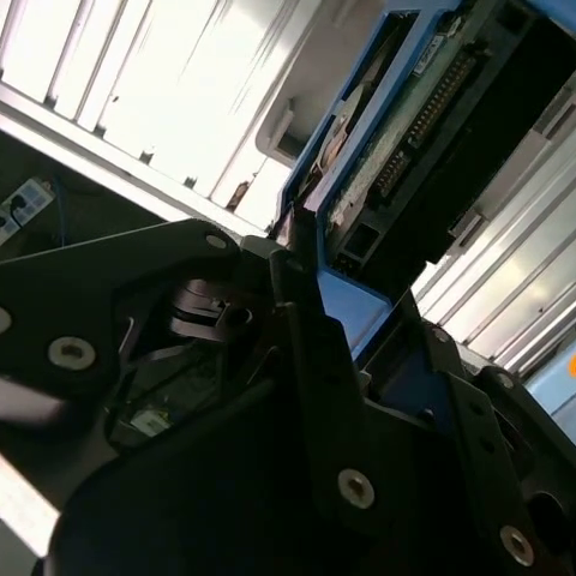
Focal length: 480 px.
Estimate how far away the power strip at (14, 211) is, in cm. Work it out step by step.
True size ≈ 7.5 cm
Edges: (4, 200), (24, 223)
Size in pixels = √((24 − 4)² + (223 − 200)²) = 30 px
Distance from the camera = focal length × true size / size in pixels = 480 × 7.5 / 30 = 120.0 cm
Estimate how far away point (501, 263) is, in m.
0.45
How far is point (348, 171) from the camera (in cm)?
15.3
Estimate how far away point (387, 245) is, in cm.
13.2
